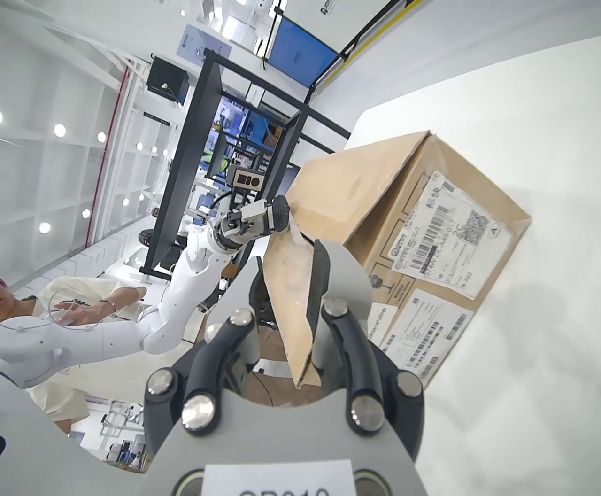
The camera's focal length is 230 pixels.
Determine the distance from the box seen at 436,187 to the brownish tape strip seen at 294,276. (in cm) 18.0
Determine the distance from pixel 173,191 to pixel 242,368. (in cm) 84.9
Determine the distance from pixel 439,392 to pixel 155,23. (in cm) 470.5
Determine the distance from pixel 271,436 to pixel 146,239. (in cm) 191.0
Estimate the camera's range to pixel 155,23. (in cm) 289.8
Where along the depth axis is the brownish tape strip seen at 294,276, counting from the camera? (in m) 0.289
